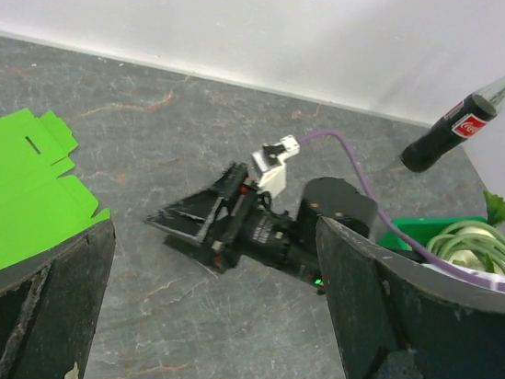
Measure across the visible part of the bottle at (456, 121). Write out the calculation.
True size ≈ 6.2 cm
Endpoints: (448, 111), (469, 137)
Apparent size = sqrt((469 - 448)^2 + (137 - 111)^2) = 33 px
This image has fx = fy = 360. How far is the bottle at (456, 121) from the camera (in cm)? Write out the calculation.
Distance from the camera = focal length * true size / apparent size = 360 * 6.2 / 33 = 67.6 cm
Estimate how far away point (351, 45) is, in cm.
73.3
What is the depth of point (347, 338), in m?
0.114
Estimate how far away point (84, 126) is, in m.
0.562
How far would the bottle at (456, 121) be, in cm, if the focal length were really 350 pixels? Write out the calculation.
Distance from the camera = focal length * true size / apparent size = 350 * 6.2 / 33 = 65.8 cm
